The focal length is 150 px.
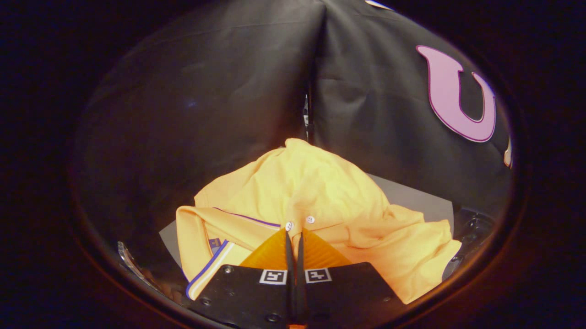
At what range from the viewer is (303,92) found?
351 millimetres

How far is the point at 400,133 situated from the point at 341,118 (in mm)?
193

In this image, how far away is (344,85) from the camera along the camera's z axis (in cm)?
35.1

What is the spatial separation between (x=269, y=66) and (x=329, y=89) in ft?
0.694

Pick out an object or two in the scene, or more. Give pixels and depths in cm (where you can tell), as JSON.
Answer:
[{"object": "flat grey board", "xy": [412, 196]}, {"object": "shirt", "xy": [315, 192]}, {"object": "small square marker", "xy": [273, 276], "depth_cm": 5.8}, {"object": "black cloth wall", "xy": [206, 100], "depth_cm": 20.3}, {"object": "collar", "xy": [208, 267]}]

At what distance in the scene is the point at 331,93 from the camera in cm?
38.0

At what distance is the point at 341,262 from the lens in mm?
78

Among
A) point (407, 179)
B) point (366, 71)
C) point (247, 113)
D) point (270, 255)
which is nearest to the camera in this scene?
point (270, 255)

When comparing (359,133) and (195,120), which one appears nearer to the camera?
(195,120)

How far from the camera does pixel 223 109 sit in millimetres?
232

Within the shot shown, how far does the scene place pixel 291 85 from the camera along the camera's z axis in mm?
296

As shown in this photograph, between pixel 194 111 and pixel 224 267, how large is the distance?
271 mm

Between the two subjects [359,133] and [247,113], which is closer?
[247,113]

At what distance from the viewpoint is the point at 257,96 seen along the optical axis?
0.258 meters

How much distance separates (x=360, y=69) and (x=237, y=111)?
357 mm

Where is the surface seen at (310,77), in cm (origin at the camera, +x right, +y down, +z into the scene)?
(4.0, -29.9, 34.4)

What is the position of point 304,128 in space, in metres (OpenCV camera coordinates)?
(0.025, -0.150, 0.443)

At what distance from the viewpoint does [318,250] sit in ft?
0.313
